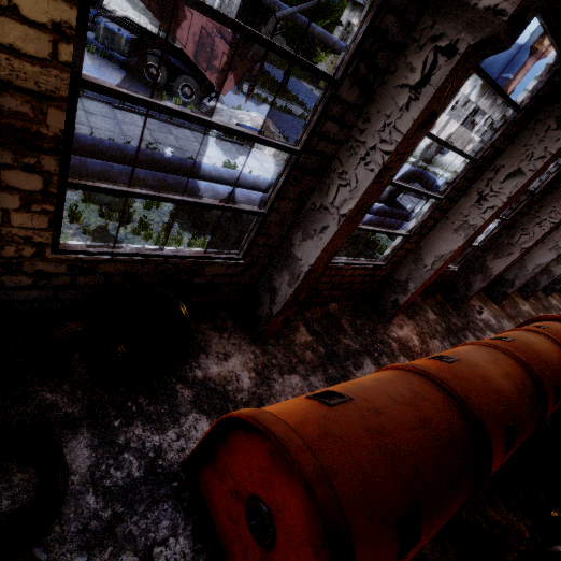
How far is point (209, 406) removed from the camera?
5.30m

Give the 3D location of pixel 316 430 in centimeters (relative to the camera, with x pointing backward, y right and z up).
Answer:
(-330, 35, -147)

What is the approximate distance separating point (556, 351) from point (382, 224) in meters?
7.23

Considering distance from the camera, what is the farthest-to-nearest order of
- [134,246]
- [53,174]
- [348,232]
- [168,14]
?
[168,14] > [348,232] > [134,246] > [53,174]

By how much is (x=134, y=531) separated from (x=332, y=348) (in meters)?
5.09

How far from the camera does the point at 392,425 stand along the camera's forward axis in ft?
12.3

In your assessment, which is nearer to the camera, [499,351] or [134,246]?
[134,246]

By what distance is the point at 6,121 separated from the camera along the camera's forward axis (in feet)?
10.1

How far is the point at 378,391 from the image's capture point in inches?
169

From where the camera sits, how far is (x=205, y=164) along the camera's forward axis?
9486 millimetres

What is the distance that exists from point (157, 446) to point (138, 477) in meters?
0.44

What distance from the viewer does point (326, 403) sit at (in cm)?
381

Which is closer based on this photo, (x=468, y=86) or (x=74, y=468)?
(x=74, y=468)

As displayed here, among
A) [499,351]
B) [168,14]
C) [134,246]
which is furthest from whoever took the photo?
[168,14]

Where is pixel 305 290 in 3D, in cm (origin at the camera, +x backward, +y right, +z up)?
(-624, 46, -20)

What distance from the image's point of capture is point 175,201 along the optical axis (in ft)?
14.9

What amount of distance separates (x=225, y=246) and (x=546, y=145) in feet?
24.4

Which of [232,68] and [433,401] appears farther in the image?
[232,68]

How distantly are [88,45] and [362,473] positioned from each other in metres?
19.0

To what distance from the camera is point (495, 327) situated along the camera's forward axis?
44.4ft

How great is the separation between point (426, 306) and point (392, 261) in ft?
12.2

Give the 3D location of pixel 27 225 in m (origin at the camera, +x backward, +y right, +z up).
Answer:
(-3.81, -2.81, 0.61)

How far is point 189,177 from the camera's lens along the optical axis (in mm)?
9231
